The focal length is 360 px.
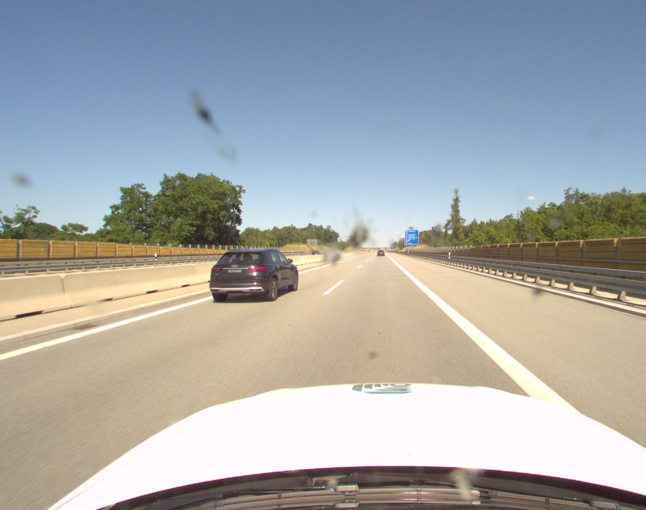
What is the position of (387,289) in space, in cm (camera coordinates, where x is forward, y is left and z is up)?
(1334, -251, -129)

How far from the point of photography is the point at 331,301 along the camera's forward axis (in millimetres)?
10825

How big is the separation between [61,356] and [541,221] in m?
69.6

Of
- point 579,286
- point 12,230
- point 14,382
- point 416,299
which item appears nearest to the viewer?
point 14,382

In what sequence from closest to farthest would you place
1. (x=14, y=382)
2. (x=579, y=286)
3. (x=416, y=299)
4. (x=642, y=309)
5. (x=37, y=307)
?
(x=14, y=382)
(x=642, y=309)
(x=37, y=307)
(x=416, y=299)
(x=579, y=286)

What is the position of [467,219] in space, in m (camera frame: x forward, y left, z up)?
(60.80, -25.86, 6.25)

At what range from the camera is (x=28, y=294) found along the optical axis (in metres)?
8.81

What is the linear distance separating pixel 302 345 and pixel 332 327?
1.38 m

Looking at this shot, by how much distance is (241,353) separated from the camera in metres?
5.55

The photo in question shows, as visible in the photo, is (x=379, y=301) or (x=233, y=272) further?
(x=379, y=301)

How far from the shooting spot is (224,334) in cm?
690

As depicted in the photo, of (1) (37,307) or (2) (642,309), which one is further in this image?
(1) (37,307)

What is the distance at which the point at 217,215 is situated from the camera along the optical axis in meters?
59.5

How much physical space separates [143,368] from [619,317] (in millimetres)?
8739

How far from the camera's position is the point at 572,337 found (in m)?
5.42

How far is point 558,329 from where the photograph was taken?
238 inches

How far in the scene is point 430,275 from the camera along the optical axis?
65.4 ft

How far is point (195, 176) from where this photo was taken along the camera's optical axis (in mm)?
68747

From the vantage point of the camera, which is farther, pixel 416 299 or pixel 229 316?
pixel 416 299

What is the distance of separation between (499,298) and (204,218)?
5205 cm

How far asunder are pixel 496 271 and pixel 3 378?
19.6 m

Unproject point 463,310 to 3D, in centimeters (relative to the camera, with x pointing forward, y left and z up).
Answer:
(838, -345, -133)

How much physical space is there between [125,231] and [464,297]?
160 ft
